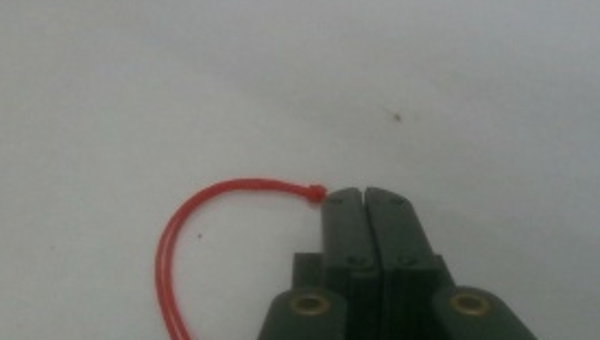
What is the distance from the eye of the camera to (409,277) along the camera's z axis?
0.250 ft

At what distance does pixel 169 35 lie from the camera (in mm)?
149

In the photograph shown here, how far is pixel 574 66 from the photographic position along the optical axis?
0.135 meters

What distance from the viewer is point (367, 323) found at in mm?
78

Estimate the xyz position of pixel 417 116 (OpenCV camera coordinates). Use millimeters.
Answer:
(33, -15, 131)

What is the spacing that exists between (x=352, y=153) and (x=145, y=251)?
5.9 centimetres

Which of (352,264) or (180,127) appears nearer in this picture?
(352,264)

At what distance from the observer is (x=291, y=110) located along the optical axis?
13.5 centimetres

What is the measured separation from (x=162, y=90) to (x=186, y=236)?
0.151 feet

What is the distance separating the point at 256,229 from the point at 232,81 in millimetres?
46

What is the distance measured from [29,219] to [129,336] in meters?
0.043

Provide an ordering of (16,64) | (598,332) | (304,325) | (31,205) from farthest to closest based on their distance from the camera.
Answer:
(16,64), (31,205), (598,332), (304,325)

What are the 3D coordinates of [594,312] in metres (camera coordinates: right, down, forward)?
(0.069, 0.033, 0.106)

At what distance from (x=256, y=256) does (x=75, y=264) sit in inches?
1.80

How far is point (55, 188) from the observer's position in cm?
12.9

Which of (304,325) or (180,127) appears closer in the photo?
(304,325)

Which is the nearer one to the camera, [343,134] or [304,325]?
[304,325]

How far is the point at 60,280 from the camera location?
0.387ft

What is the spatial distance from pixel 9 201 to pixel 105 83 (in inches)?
1.66

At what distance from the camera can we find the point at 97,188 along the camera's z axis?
0.128m

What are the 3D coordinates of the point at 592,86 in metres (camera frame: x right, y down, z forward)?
(0.083, -0.024, 0.132)

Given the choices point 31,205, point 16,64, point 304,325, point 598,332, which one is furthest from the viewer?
point 16,64

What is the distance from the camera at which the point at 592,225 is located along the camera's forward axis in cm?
11.4
